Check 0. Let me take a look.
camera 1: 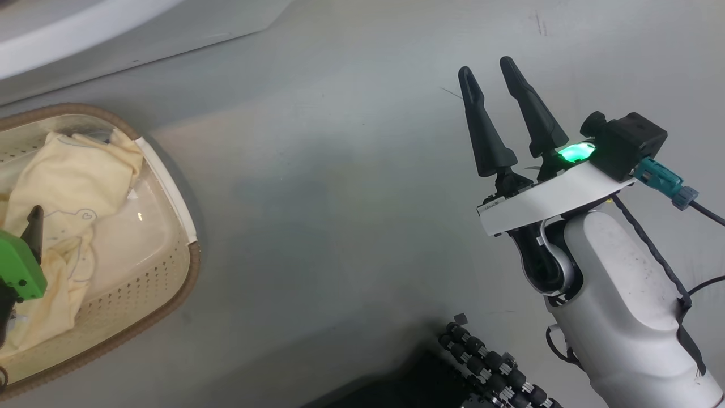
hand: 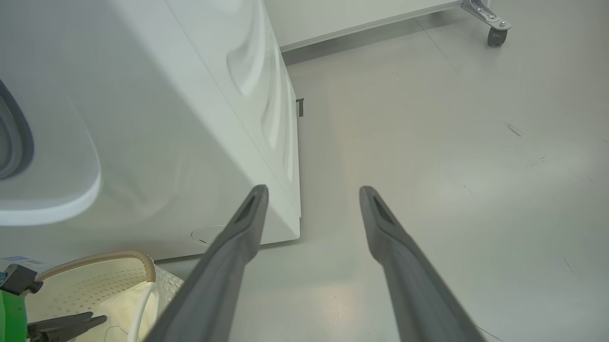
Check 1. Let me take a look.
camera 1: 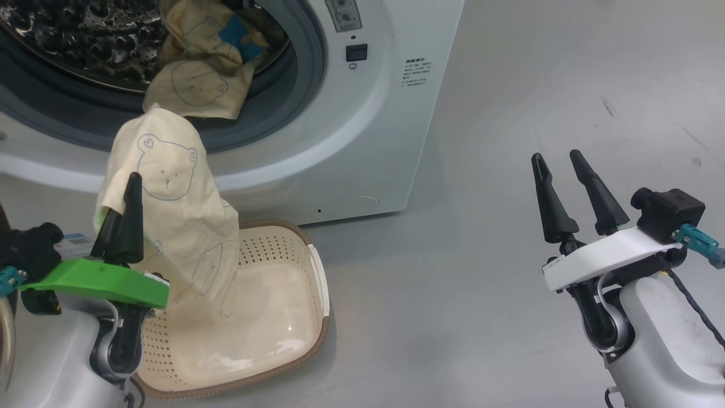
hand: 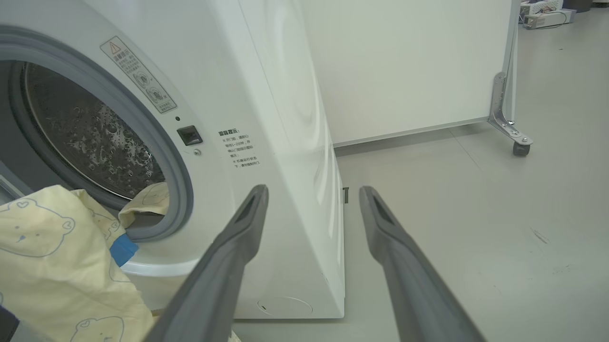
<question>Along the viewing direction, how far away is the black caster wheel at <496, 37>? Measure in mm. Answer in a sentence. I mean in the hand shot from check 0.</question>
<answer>The camera is separated from the black caster wheel at <496, 37> by 579 mm.</answer>
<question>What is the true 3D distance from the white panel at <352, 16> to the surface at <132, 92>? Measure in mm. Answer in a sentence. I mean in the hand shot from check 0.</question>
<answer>The distance separating the white panel at <352, 16> and the surface at <132, 92> is roughly 658 mm.</answer>
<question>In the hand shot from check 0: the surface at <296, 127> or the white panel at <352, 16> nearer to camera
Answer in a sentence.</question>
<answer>Between the surface at <296, 127> and the white panel at <352, 16>, the lens is nearest to the surface at <296, 127>.</answer>
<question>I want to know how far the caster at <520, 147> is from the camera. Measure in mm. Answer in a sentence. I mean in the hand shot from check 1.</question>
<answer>From the look of it, the caster at <520, 147> is 675 mm from the camera.</answer>
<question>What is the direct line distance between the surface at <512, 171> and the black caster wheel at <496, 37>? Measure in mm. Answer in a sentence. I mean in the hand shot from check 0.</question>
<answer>The surface at <512, 171> and the black caster wheel at <496, 37> are 413 mm apart.</answer>
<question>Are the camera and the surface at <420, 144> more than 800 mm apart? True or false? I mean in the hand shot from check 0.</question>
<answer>false</answer>
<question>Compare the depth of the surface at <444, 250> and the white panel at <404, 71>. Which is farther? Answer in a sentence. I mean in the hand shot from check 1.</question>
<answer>Between the surface at <444, 250> and the white panel at <404, 71>, the more distant from the lens is the white panel at <404, 71>.</answer>
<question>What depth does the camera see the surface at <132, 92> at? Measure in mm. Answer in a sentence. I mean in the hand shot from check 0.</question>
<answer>Relative to the camera, the surface at <132, 92> sits at a depth of 156 mm.</answer>
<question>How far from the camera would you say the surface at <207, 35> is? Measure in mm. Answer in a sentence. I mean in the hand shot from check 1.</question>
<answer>The picture puts the surface at <207, 35> at a depth of 175 mm.</answer>
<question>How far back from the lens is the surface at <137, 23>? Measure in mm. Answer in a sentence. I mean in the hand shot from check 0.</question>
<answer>Relative to the camera, the surface at <137, 23> sits at a depth of 131 mm.</answer>
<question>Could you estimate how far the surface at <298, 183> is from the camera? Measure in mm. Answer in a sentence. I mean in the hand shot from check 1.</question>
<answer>The distance from the camera to the surface at <298, 183> is 294 mm.</answer>
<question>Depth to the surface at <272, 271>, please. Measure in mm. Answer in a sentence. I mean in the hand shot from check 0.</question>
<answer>In camera coordinates, the surface at <272, 271> has a depth of 397 mm.</answer>
